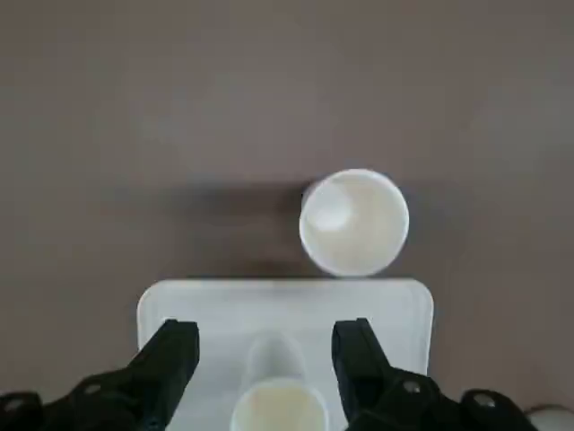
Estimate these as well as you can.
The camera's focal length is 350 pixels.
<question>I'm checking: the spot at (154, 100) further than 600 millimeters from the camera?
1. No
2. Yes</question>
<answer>1.</answer>
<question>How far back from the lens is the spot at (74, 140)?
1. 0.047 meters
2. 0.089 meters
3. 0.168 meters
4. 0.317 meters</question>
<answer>4.</answer>
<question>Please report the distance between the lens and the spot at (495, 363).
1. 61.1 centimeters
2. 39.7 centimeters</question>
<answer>2.</answer>
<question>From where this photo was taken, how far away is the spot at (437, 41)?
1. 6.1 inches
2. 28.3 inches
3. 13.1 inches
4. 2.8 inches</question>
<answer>3.</answer>
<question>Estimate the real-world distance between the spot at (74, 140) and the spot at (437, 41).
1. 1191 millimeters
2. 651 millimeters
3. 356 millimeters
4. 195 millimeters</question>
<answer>3.</answer>
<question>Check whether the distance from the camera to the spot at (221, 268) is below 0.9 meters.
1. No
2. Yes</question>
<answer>2.</answer>
